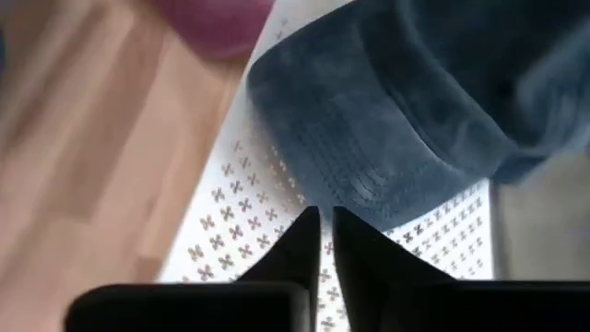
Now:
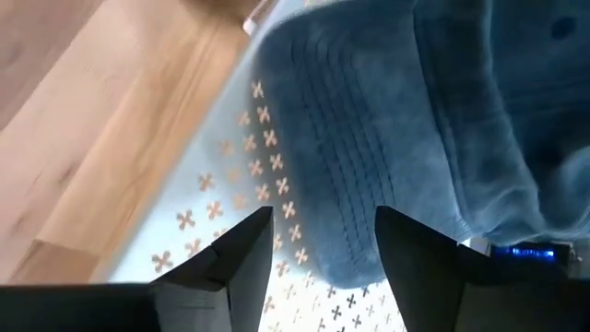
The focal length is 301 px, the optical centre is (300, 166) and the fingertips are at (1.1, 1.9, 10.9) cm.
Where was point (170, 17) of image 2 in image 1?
[200, 83]
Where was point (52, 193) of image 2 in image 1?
[143, 222]
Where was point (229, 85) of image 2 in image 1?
[234, 108]
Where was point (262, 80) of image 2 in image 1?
[251, 96]
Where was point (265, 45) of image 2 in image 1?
[251, 72]
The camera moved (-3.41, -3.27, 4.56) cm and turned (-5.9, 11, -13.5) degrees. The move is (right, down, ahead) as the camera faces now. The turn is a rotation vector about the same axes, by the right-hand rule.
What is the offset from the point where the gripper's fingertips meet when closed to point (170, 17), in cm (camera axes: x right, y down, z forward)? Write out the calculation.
Match in image 1: (200, 83)
Lens distortion: small, but the point shifts too little to triangulate reliably
Depth ~ 25.4 cm
Right of the camera ~ -11.2 cm
Down from the camera ~ -12.7 cm
Offset = (right, down, depth) - fingertips = (-11.2, -12.7, 25.4) - (1.1, 1.9, 10.9) = (-12.3, -14.6, 14.5) cm
Between the fingers? no
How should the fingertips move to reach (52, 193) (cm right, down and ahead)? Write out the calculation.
Match in image 1: (143, 222)
Lens distortion: small
Corrected for the turn = (143, 222) rotated by (5.9, -11, 13.5) degrees = (56, 146)
Disparity in y = 146 - 193 = -47 px
Pixels from centre = 146 - 166 = -20 px
Depth = (focal length * move down - pixels from centre * move ahead) / disparity = (301 * (-3.27) - (-20) * 4.56) / (-47) = (-984.27 - (-91.2)) / (-47) = -893.07 / (-47) = 19.0 cm
Right of the camera ~ -16.0 cm
Down from the camera ~ 1.7 cm
Offset = (right, down, depth) - fingertips = (-16.0, 1.7, 19.0) - (1.1, 1.9, 10.9) = (-17.1, -0.2, 8.1) cm
Between the fingers? no
